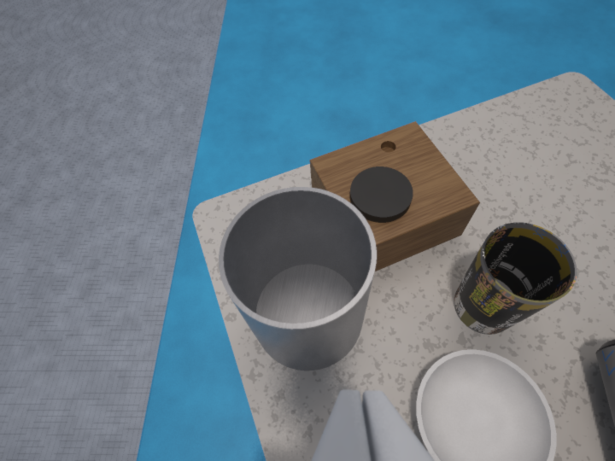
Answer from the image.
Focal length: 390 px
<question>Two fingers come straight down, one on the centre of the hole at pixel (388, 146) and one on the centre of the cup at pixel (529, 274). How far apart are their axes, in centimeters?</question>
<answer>13.8</answer>
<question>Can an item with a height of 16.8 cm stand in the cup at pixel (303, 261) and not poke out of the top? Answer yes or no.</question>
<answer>No</answer>
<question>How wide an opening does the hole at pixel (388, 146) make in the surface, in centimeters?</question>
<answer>1.2</answer>
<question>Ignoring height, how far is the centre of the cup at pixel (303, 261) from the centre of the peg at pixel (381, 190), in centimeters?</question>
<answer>9.4</answer>
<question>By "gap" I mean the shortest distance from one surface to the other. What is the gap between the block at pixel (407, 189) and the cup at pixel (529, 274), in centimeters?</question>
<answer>3.5</answer>
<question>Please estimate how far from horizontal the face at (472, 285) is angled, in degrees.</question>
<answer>87</answer>
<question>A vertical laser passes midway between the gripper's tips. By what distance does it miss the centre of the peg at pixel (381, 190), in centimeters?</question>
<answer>15.8</answer>
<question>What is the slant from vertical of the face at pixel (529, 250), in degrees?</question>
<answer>3</answer>
